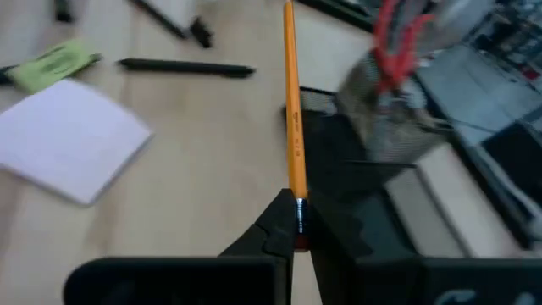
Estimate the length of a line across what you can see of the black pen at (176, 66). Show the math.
Real size ≈ 13.8 cm
Endpoints: (118, 63), (254, 72)
Size in pixels = sqrt((254 - 118)^2 + (72 - 63)^2) = 136 px
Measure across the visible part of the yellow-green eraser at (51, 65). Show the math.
Real size ≈ 2.2 cm
Endpoints: (45, 52), (59, 79)
Size in pixels = sqrt((59 - 45)^2 + (79 - 52)^2) = 30 px
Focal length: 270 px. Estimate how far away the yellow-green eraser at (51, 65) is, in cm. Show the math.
Distance = focal length * real size / size in pixels = 270 * 2.2 / 30 = 19.8 cm
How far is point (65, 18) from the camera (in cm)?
24.1
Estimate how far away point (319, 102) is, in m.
0.299
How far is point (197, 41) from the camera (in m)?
0.311
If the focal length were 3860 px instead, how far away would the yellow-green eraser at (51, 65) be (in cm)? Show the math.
Distance = focal length * real size / size in pixels = 3860 * 2.2 / 30 = 283.1 cm
